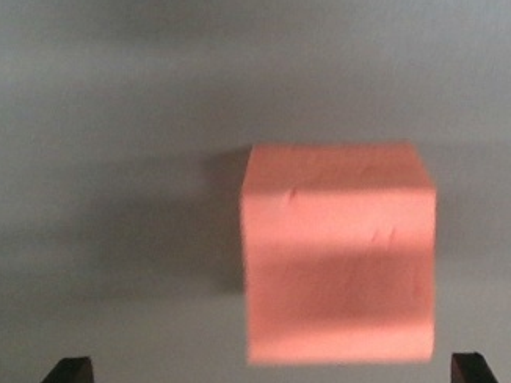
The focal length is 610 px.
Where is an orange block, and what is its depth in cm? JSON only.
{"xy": [339, 256], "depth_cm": 19.8}
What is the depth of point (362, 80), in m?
0.24
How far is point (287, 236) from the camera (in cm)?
19.7
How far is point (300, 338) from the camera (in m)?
0.20
